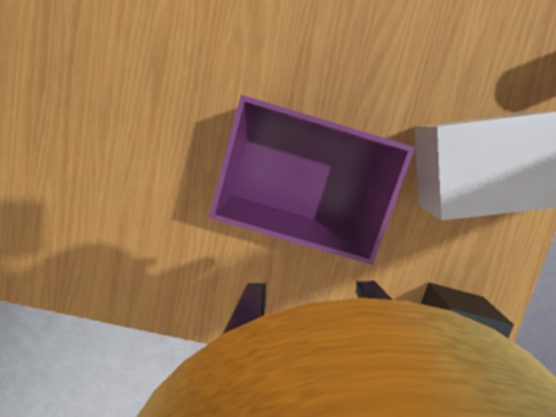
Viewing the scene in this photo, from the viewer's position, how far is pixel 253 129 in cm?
28.0

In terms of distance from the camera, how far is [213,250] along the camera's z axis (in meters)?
0.303

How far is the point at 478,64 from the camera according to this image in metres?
0.268

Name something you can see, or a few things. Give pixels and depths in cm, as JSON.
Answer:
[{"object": "block", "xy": [498, 163], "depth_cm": 23.5}, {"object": "bin", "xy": [309, 181], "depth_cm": 28.6}]

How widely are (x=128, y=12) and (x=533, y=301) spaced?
4.795 feet

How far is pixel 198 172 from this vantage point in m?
0.291

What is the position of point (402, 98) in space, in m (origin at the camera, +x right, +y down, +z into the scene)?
(0.087, -0.077, 0.274)

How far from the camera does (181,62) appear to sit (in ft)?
0.905

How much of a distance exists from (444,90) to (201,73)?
0.168m

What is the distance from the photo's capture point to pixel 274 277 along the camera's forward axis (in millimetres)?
305

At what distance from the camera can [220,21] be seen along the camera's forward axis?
269 millimetres

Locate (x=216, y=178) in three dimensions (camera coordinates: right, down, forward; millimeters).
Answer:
(-45, -22, 291)

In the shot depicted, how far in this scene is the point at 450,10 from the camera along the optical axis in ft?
0.858
